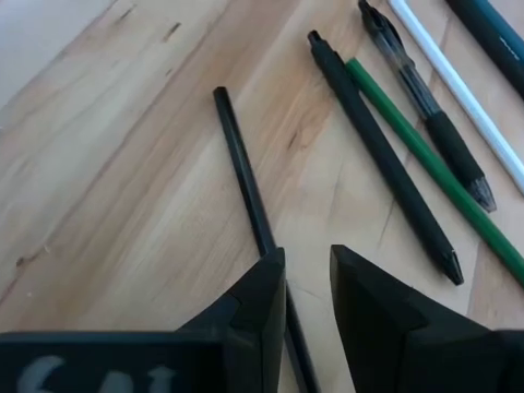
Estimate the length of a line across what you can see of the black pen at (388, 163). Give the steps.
True span ≈ 14.7 cm
Edges: (311, 33), (459, 284)
Span in the image = √((459 - 311)² + (284 - 33)²) = 291 px
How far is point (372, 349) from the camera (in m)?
0.07
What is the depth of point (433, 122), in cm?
18.0
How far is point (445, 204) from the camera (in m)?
0.17
